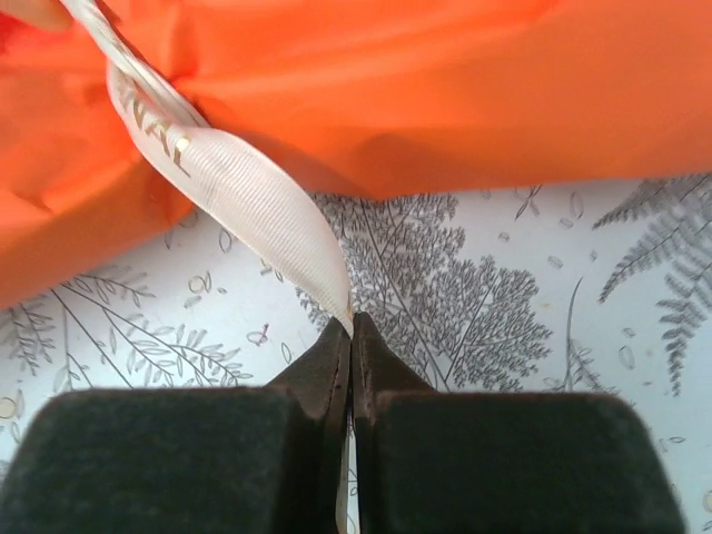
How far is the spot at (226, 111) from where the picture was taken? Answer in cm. 12.6 cm
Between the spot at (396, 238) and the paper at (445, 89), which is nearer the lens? the paper at (445, 89)
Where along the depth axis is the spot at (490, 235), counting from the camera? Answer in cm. 16.6 cm
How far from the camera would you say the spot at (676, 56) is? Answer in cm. 11.0 cm
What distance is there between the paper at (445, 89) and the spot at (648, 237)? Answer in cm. 10.7 cm
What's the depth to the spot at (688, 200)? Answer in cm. 16.7 cm
